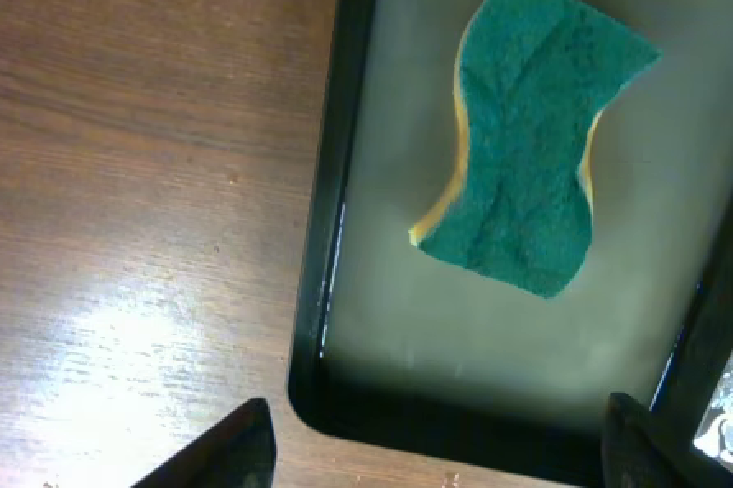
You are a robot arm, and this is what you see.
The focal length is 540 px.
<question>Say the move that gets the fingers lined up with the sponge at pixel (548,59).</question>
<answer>4.1 cm to the right and 4.3 cm up</answer>
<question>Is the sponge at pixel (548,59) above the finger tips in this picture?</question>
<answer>yes</answer>
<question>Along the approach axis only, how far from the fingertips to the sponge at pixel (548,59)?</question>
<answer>14.0 cm</answer>
